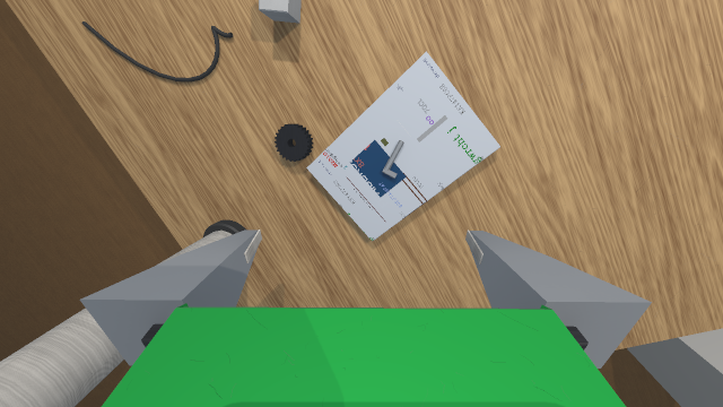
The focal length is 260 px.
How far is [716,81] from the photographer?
0.959 ft

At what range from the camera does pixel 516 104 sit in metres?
0.334

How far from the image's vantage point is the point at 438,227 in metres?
0.402

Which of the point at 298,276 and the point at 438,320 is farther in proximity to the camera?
the point at 298,276

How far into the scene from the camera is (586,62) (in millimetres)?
308

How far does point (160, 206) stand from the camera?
48.8cm

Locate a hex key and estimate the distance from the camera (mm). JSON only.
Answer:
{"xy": [392, 159], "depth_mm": 362}

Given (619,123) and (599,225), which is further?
(599,225)

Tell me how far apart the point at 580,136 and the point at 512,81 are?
4.37 inches

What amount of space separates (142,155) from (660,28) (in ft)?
2.442

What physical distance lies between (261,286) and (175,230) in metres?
0.196

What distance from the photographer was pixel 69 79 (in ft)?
1.454

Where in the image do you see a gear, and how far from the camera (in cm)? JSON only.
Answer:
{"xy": [288, 145], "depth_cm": 38.9}

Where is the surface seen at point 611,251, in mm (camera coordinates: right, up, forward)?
(351, -67, 366)

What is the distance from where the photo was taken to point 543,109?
0.330 meters

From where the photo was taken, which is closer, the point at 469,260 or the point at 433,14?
the point at 433,14

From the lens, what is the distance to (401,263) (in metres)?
0.433

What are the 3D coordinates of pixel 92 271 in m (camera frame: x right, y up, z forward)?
(-1.615, -0.410, 1.565)

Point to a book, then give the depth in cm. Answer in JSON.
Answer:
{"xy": [421, 158], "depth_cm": 36.1}

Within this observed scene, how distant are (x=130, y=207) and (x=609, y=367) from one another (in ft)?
7.863
